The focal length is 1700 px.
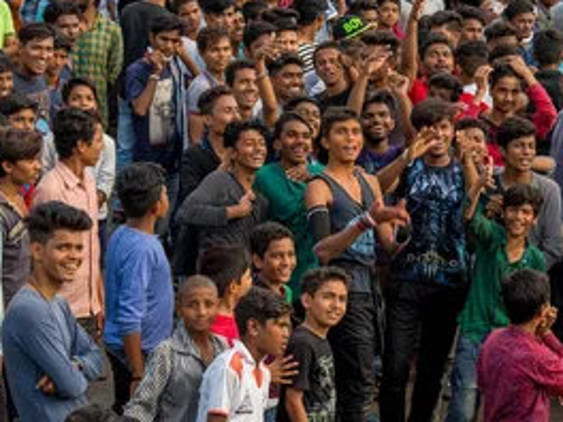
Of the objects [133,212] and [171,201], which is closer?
[133,212]

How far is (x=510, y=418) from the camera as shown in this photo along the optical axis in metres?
7.23

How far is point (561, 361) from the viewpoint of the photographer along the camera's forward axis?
724 centimetres

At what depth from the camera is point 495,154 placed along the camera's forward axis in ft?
31.2

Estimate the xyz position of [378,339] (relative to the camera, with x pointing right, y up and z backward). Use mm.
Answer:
(503, -670, -8814)

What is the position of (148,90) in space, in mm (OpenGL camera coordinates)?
(-825, 749, -10678)

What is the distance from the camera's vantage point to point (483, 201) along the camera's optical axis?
27.9 feet

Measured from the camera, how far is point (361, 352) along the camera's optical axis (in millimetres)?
8212

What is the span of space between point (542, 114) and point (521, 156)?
1702 mm

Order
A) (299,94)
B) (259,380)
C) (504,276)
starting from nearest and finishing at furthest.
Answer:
(259,380) → (504,276) → (299,94)

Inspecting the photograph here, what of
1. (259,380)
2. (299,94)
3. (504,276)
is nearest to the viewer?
(259,380)

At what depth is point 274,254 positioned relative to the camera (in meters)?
7.57

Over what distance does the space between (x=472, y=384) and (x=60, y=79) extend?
14.0 feet

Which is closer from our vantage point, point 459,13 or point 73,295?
point 73,295

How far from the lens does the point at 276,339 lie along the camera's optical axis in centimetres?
691

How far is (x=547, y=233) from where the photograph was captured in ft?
28.2

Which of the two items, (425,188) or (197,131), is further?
(197,131)

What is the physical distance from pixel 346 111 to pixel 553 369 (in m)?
1.97

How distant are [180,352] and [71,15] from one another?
4960 millimetres

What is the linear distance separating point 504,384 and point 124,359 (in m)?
1.78

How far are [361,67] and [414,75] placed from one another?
1236mm

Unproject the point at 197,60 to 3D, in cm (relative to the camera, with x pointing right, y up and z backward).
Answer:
(-55, 99, -1124)

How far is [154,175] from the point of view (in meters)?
7.79
